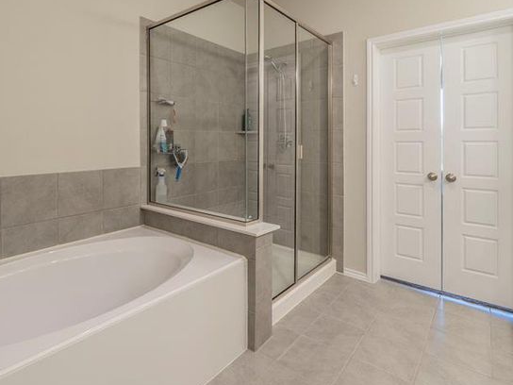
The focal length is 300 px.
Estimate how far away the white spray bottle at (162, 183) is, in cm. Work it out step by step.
Edges: (161, 167), (161, 203)
Physical size ≈ 27.6 cm
Size in the image = 203 - 167 = 36 px
Distance = focal length · physical size / size in the image = 300 · 27.6 / 36 = 230.0 cm
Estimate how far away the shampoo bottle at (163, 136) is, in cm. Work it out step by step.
Edges: (161, 119), (162, 153)
Physical size ≈ 26.5 cm
Size in the image = √((162 - 161)² + (153 - 119)²) = 34 px
Distance = focal length · physical size / size in the image = 300 · 26.5 / 34 = 233.8 cm
